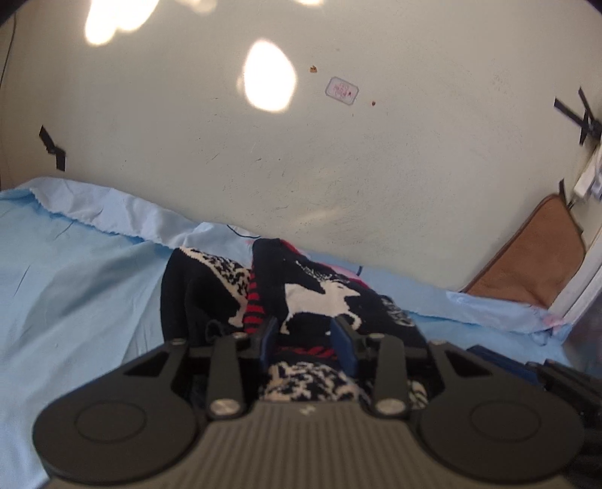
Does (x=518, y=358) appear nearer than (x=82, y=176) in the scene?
No

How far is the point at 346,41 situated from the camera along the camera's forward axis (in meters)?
0.230

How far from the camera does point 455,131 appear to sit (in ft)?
0.962

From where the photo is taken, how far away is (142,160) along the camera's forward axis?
285 mm

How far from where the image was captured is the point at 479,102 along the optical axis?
26.9 cm

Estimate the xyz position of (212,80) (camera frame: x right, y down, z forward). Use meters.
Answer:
(-0.102, -0.192, 0.245)

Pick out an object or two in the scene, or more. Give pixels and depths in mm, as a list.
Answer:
- light blue bed sheet (75, 282): 170 mm
- small pink-printed sticker (341, 90): 263 mm

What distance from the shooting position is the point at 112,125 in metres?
0.253

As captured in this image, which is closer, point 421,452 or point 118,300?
point 421,452

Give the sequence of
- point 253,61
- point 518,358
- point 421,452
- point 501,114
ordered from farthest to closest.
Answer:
point 518,358 > point 501,114 > point 253,61 > point 421,452

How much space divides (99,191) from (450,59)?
1.501ft

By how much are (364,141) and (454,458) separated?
316 mm

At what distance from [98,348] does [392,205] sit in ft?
1.160

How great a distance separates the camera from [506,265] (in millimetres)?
408

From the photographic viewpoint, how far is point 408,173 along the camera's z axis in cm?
32.5

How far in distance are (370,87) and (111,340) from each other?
1.121ft

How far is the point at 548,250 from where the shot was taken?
1.296 ft

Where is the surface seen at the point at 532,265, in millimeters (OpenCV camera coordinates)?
(436, 13, 414)
